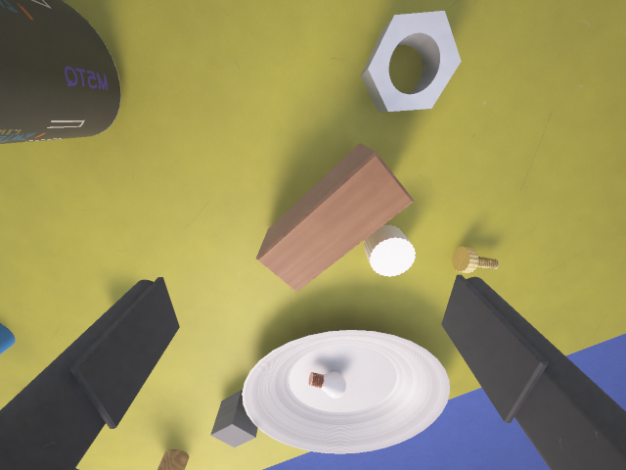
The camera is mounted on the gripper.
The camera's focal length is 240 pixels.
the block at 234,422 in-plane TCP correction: left 7.6 centimeters, down 20.9 centimeters
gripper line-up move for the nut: right 6.1 centimeters, up 8.7 centimeters
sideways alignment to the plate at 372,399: right 6.7 centimeters
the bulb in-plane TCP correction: right 1.7 centimeters, down 16.5 centimeters
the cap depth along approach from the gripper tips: 7.2 centimeters
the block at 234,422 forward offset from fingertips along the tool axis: 6.7 centimeters
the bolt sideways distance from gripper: right 11.1 centimeters
